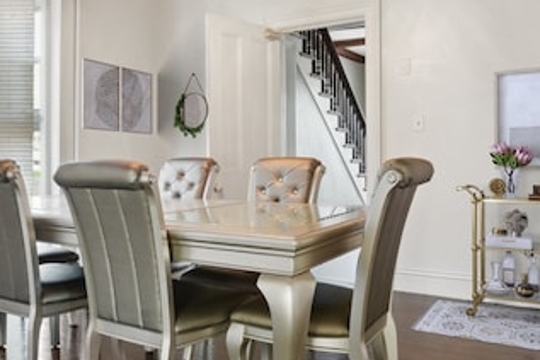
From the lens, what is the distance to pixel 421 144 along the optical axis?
4.13 metres

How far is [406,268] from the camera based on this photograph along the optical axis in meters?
4.18

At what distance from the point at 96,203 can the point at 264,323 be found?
2.41 feet

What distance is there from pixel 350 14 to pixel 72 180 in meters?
3.15

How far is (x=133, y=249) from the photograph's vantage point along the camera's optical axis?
1888 millimetres

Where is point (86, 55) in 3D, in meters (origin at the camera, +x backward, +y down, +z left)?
(-4.82, -1.14, 1.69)

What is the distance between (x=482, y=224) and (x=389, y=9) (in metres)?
1.80

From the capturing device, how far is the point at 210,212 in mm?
2483

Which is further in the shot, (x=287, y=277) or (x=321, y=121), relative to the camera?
(x=321, y=121)

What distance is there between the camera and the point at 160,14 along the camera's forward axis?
5.51 m

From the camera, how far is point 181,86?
17.6 ft

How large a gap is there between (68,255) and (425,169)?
6.53 feet

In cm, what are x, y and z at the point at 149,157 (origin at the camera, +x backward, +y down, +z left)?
(-541, -23, 124)

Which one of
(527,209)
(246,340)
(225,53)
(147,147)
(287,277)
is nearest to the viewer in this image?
(287,277)

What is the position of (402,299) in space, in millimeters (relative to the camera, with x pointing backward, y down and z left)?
(-3955, 849, -943)

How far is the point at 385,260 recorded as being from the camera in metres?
2.02

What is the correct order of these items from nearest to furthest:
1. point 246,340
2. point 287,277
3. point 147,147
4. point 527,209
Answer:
point 287,277 < point 246,340 < point 527,209 < point 147,147

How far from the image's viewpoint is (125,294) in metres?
1.97

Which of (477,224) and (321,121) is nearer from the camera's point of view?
(477,224)

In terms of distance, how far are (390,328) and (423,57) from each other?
2503 mm

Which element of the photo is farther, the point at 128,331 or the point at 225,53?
the point at 225,53

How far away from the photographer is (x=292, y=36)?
579cm

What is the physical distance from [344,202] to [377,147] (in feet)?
9.00
